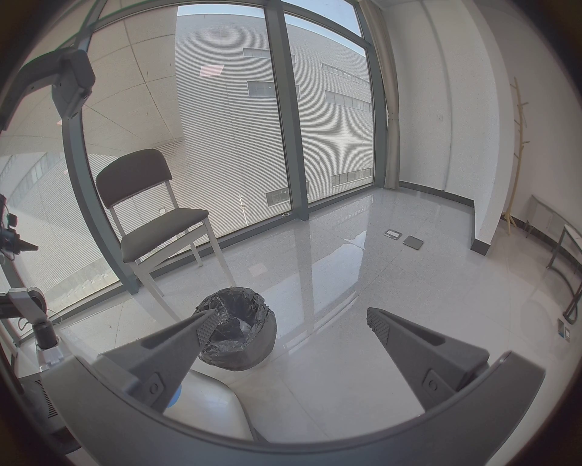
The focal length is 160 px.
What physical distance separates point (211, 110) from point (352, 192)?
5.466ft

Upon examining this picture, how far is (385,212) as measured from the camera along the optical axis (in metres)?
1.372

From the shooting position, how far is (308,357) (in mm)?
469

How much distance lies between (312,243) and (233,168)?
0.792 metres

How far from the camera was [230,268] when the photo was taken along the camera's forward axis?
0.946 m

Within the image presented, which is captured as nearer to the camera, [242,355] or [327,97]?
[242,355]

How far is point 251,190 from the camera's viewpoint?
3.962 feet

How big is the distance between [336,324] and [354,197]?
1.575 m

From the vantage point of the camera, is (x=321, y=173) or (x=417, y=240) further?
(x=321, y=173)

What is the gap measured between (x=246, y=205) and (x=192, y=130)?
0.673 metres

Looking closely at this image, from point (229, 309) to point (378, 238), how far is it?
3.364 feet

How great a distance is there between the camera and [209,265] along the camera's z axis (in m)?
0.992

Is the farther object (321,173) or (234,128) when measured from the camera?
(321,173)

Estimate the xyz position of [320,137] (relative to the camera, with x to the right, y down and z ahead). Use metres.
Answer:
(0.285, -0.926, 1.366)

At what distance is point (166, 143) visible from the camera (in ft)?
2.457

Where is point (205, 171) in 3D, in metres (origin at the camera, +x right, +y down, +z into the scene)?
(-0.594, -0.424, 0.962)

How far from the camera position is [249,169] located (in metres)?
1.138

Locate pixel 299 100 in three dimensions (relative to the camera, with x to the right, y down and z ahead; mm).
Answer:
(73, -1144, 1114)

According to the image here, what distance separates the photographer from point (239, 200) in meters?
1.180

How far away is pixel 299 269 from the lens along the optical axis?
885 mm

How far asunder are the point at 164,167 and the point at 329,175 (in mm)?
1458

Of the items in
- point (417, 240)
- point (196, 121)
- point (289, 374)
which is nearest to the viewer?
point (289, 374)

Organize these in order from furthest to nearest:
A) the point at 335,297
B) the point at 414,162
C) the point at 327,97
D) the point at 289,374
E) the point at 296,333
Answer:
the point at 414,162
the point at 327,97
the point at 335,297
the point at 296,333
the point at 289,374
